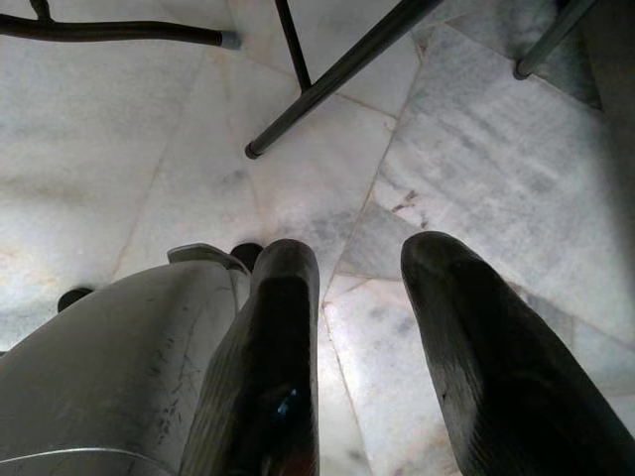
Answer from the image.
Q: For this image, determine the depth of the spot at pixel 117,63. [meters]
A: 0.612 meters.
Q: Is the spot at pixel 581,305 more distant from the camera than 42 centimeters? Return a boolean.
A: True
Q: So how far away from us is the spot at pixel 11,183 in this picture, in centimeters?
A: 62.0 centimeters.
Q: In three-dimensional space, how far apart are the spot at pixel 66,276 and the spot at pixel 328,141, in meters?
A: 0.460 meters.
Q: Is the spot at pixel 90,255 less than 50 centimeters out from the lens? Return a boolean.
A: False
